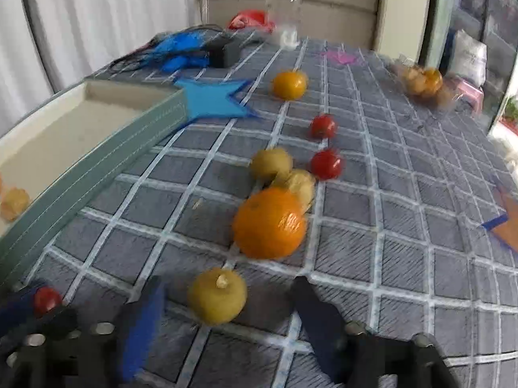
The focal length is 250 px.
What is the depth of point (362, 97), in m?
0.255
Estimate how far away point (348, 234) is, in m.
0.138
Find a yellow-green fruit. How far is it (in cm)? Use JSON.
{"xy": [217, 295], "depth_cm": 9.9}
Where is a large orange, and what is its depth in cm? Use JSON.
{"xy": [269, 223], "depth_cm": 11.3}
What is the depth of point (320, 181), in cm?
16.6
